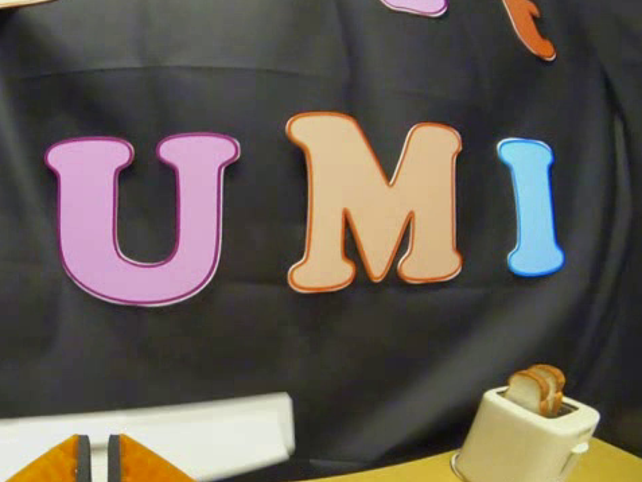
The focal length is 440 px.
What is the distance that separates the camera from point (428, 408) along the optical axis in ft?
2.587

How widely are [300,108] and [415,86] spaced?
0.830 feet

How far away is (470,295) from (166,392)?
592 mm

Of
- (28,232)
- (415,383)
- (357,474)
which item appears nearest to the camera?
(28,232)

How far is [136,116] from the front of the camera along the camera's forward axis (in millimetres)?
615

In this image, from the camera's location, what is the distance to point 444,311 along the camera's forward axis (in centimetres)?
79.2

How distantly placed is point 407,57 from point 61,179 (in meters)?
0.693

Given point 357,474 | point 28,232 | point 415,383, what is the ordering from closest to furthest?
point 28,232, point 357,474, point 415,383

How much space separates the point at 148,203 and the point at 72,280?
189 mm

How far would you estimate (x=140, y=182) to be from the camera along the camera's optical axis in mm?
624

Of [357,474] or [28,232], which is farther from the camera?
[357,474]

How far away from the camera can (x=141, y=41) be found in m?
0.613

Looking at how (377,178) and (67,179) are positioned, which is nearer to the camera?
(67,179)

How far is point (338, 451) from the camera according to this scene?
28.86 inches

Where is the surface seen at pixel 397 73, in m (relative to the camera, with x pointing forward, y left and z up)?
(0.762, -0.176, 0.339)

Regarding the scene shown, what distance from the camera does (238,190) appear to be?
66.0 cm

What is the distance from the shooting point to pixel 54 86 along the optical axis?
0.569 meters

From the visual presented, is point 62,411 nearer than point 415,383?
Yes

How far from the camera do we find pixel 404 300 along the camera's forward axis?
760mm

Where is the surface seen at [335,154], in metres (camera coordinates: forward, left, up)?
(0.698, -0.031, 0.155)

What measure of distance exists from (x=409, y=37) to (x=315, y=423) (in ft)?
2.704

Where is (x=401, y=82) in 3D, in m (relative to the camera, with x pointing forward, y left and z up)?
(0.764, -0.180, 0.319)

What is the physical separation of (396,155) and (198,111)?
13.79 inches
